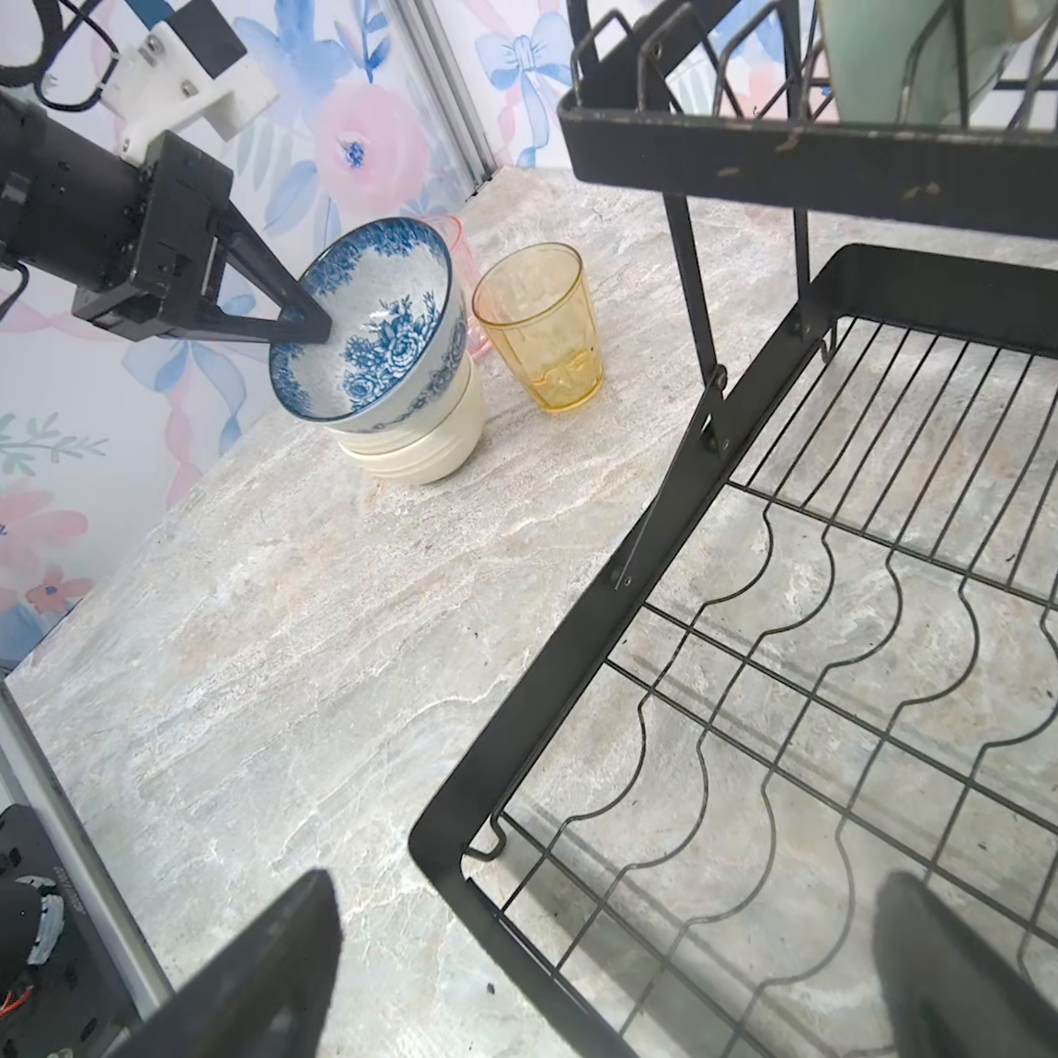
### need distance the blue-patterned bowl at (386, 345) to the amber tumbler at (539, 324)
10 cm

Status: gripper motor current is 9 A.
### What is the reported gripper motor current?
9 A

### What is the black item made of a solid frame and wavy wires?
It is a metal dish rack.

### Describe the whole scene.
A black robot gripper holds a tilted white bowl with blue flowers above cream-coloured crockery on a marble-look surface. A yellow transparent cup and a pink transparent item are nearby, and a black two-level wire rack stands on the right. The walls behind are covered in a pastel floral pattern with bows.

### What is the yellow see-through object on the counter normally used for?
Holding drinks

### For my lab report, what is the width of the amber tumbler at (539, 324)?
7 cm

